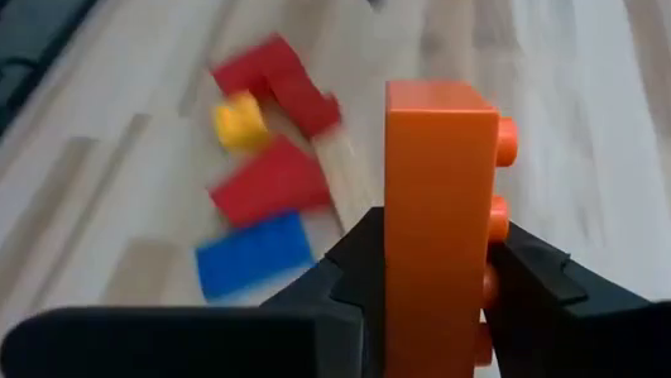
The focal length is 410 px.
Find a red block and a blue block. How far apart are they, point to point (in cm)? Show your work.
Red block: pixel (277, 185), depth ~ 25.5 cm
Blue block: pixel (265, 248), depth ~ 24.3 cm
Gap in the image plane ~ 3.7 cm
Depth gap = 25.5 - 24.3 = 1.2 cm
Straight-line distance = sqrt(gap in the image plane**2 + depth gap**2) = sqrt(3.7**2 + 1.2**2) = 3.9 cm
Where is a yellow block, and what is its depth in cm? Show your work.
Pixel: (243, 133)
Edges: (218, 133), (261, 116)
Size in the image = sqrt((261 - 218)**2 + (133 - 116)**2) = 46 px
Real size ~ 3.2 cm
Distance = focal length * real size / size in the image = 410 * 3.2 / 46 = 28.5 cm
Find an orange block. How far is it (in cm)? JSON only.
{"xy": [447, 140], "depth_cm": 6.7}
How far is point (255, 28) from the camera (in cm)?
37.1
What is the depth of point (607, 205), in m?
0.265
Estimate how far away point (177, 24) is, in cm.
38.0
